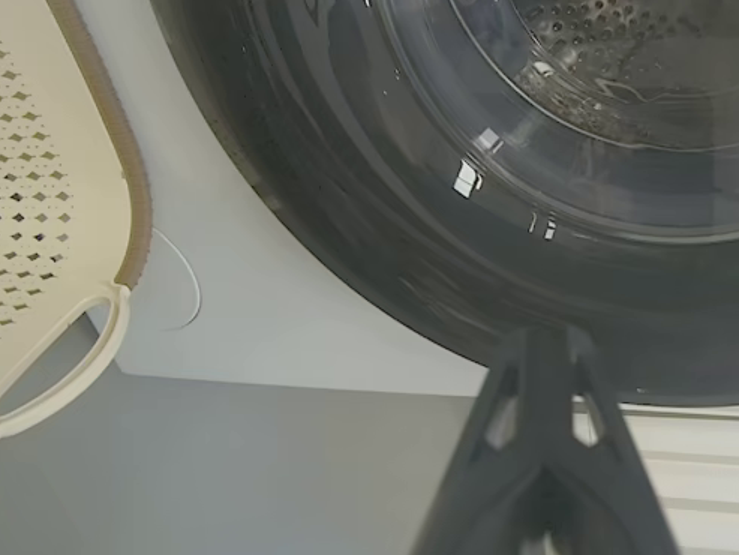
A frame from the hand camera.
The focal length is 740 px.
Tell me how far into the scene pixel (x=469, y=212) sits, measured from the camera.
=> 37.3 cm
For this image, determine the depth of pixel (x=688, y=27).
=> 30.7 cm
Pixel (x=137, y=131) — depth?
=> 45.9 cm
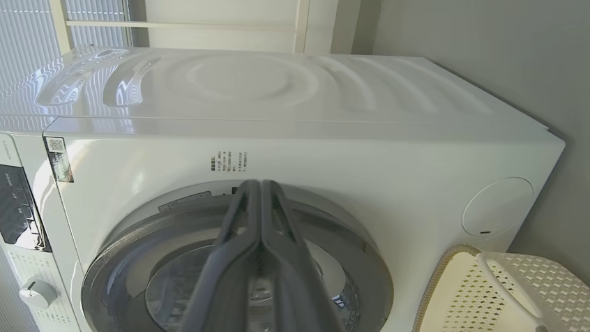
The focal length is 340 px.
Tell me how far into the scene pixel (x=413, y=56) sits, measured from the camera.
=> 81.5 cm
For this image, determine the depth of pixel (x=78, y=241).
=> 44.8 cm
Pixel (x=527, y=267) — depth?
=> 44.6 cm
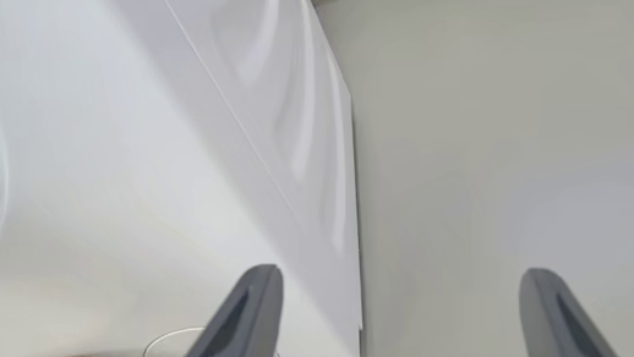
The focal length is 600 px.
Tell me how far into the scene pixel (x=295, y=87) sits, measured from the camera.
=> 50.9 cm
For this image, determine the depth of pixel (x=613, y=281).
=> 44.0 cm
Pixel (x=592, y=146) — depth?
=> 54.6 cm
